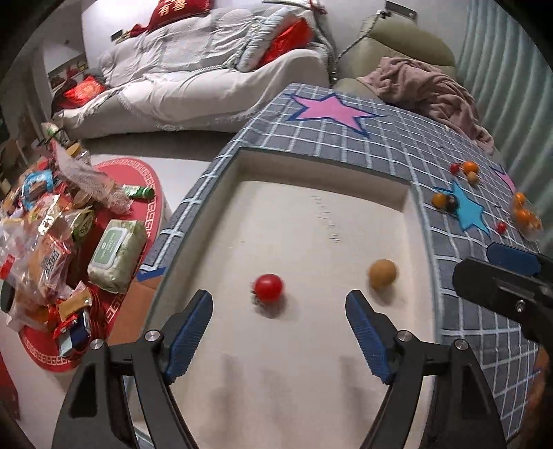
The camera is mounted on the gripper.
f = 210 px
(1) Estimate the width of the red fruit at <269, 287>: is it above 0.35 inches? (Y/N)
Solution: Y
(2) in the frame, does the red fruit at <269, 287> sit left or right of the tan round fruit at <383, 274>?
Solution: left
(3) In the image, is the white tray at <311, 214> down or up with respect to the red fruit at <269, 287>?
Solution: up
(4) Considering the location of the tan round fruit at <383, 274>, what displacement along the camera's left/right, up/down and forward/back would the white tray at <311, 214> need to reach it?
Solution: 2.0 inches to the right; 2.1 inches down; 2.3 inches back
